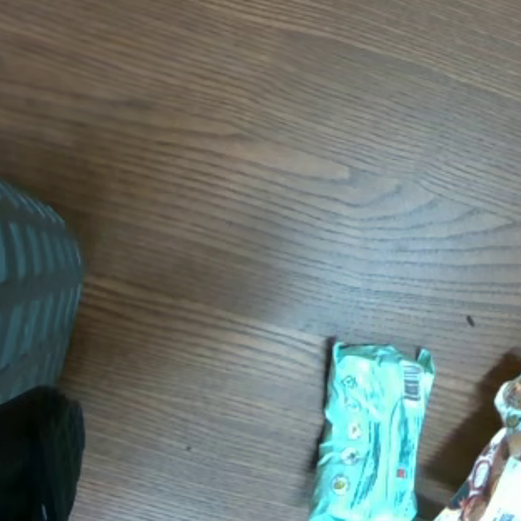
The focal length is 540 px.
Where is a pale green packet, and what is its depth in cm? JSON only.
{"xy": [378, 379], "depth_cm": 36.9}
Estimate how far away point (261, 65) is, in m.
0.389
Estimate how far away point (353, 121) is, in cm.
39.7
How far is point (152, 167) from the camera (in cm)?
37.5
